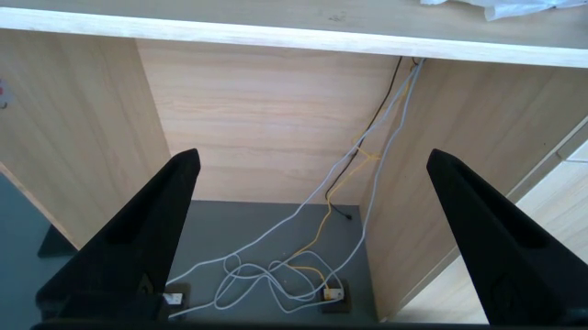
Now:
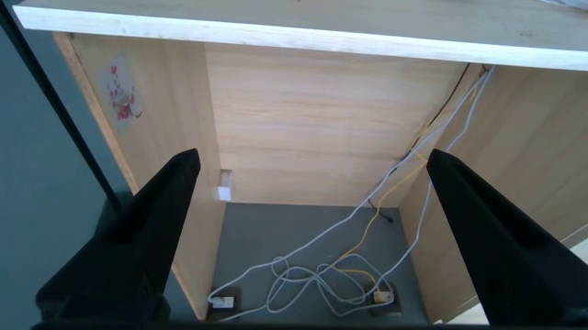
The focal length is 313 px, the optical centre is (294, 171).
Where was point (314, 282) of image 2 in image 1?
[265, 279]
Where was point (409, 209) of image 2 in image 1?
[364, 206]
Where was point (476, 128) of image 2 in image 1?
[412, 123]
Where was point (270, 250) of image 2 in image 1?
[224, 247]
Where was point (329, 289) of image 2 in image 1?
[279, 286]
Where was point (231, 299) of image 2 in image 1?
[179, 295]
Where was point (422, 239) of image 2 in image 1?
[374, 236]
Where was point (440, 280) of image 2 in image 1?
[386, 276]
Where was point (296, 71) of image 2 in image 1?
[230, 66]
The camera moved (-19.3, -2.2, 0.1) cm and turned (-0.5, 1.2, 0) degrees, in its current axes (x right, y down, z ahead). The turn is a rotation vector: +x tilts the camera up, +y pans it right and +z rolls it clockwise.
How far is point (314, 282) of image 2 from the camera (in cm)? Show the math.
Match in image 1: (265, 279)
Lens distortion: small
Without the rotation = (265, 279) rotated by (0.5, -1.2, 0) degrees = (258, 276)
Parallax in x = 258 − 314 = -56 px
Pixels from centre = 258 − 294 = -36 px
Depth = (focal length × move right − pixels from centre × move ahead) ÷ parallax = (313 × (-19.3) − (-36) × 0.1) ÷ (-56) = (-6040.9 − (-3.6)) ÷ (-56) = -6037.3 ÷ (-56) = 107.8 cm
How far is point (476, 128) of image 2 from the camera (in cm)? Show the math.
Match in image 1: (412, 123)
Lens distortion: small
Without the rotation = (412, 123) rotated by (0.5, -1.2, 0) degrees = (405, 121)
Parallax in x = 405 − 476 = -71 px
Pixels from centre = 405 − 294 = 111 px
Depth = (focal length × move right − pixels from centre × move ahead) ÷ parallax = (313 × (-19.3) − 111 × 0.1) ÷ (-71) = (-6040.9 − 11.1) ÷ (-71) = -6052 ÷ (-71) = 85.2 cm
